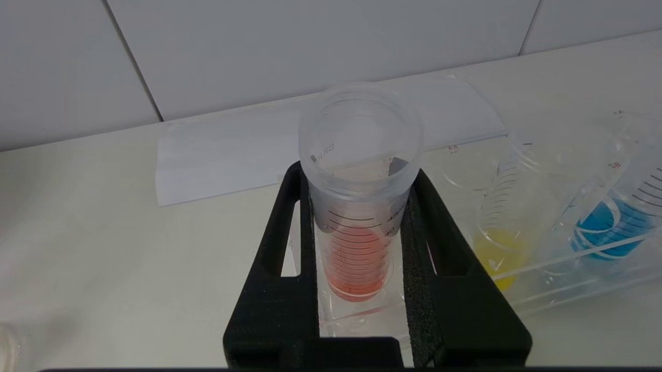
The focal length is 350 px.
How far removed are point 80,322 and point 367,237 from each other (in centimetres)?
20.9

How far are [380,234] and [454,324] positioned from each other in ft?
0.157

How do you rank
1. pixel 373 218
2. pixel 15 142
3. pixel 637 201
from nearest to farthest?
pixel 373 218 < pixel 637 201 < pixel 15 142

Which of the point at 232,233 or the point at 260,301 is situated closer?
the point at 260,301

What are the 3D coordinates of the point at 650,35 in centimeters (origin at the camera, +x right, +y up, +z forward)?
(36.7, 17.3, 40.4)

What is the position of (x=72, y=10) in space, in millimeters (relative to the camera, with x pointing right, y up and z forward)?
(-197, 134, 256)

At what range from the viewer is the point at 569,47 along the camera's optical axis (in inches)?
15.43

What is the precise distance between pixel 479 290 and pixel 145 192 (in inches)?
10.98

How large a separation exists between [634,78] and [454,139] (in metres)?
0.217

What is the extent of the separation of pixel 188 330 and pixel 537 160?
0.286 meters

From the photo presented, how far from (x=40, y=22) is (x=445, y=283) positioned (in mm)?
339

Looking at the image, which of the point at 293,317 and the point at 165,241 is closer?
the point at 293,317

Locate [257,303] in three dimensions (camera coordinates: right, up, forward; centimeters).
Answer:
(-1.5, -2.4, 7.3)

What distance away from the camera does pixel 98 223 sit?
264 mm

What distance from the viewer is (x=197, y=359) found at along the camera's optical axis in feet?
0.650

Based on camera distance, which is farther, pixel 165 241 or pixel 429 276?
pixel 165 241

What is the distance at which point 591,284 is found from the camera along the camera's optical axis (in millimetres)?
217

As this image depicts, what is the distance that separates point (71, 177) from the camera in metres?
0.298

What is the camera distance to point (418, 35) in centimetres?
33.9

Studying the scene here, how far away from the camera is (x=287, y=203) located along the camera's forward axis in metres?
0.107

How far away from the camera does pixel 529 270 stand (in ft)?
0.724

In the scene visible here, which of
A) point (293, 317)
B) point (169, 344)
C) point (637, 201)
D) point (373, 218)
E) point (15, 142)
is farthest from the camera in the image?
point (15, 142)

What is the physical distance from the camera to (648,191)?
0.567ft
